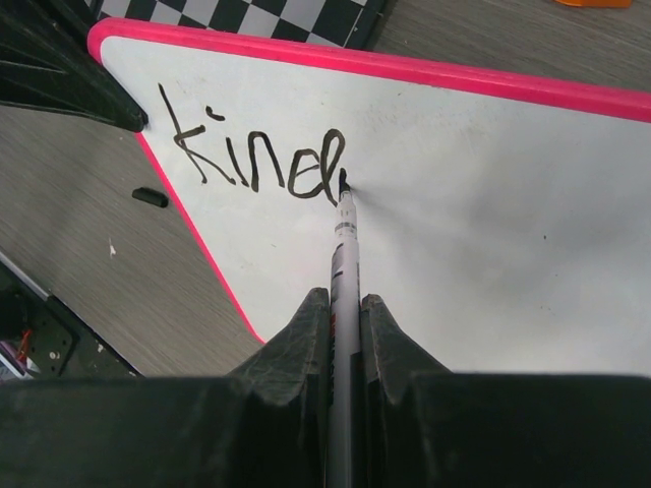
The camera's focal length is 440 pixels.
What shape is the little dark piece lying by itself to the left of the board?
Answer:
It is a short, roughly cylindrical shape with rounded ends.
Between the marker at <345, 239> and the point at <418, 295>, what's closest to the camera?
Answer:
marker at <345, 239>
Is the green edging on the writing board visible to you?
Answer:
The writing board does have visible edging, but it is pink rather than green.
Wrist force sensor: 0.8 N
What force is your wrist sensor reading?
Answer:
0.8 N
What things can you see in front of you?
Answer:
I can see a marker between gripper fingers, a whiteboard with handwriting, a checkered board, a small black piece and part of an orange object.
